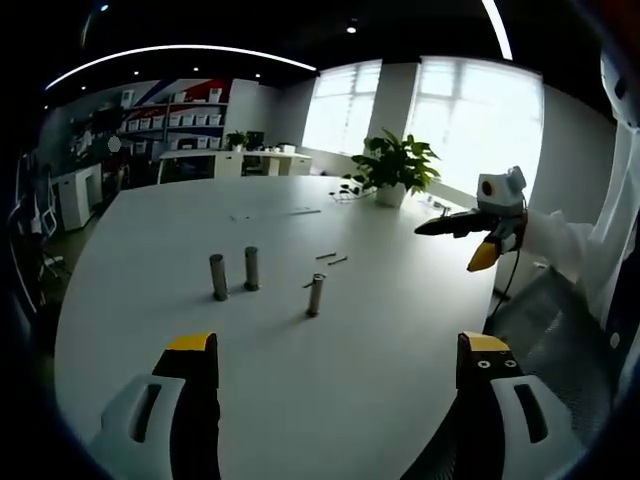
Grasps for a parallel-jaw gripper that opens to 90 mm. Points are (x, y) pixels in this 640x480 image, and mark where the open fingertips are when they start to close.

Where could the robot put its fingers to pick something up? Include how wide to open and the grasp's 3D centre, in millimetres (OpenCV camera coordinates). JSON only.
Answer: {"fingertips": [[302, 293], [328, 298]], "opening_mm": 35, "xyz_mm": [-23, 67, 269]}

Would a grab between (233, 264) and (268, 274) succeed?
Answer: Yes

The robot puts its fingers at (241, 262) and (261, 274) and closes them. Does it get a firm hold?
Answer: Yes

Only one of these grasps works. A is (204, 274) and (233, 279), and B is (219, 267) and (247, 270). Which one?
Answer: A

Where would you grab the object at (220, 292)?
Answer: [[204, 278], [233, 275]]

